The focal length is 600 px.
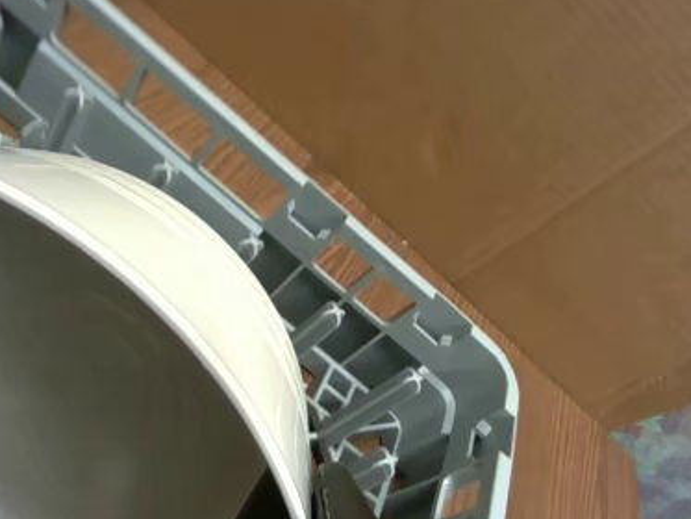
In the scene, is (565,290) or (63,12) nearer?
(63,12)

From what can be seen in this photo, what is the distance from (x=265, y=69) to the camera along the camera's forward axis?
19.62 inches

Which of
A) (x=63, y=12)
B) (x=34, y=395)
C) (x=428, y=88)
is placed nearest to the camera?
(x=34, y=395)

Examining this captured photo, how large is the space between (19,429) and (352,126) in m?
0.401

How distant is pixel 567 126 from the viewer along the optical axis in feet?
1.463

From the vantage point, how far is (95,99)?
1.039 feet

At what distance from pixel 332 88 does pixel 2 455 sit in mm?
404

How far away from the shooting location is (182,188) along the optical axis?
1.060ft

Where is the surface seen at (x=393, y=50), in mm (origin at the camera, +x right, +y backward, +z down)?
(35, -458, -156)

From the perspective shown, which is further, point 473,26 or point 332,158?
point 332,158

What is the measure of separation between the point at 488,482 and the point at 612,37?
300 mm

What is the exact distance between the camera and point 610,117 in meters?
0.434

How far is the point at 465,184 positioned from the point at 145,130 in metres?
0.265

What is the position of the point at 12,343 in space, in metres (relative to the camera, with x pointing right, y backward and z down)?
(-0.077, -0.133, 0.020)

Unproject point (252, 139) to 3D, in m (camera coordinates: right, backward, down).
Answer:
(-0.049, -0.317, -0.063)

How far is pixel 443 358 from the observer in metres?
0.351

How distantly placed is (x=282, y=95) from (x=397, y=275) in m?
0.240

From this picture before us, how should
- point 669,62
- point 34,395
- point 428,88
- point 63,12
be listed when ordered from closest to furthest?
point 34,395 < point 63,12 < point 669,62 < point 428,88

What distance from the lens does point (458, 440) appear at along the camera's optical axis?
33.0 centimetres

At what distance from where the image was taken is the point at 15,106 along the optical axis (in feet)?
1.083

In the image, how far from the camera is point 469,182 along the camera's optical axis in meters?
0.490

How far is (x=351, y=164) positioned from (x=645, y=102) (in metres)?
0.222

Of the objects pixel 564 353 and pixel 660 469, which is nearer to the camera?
pixel 564 353
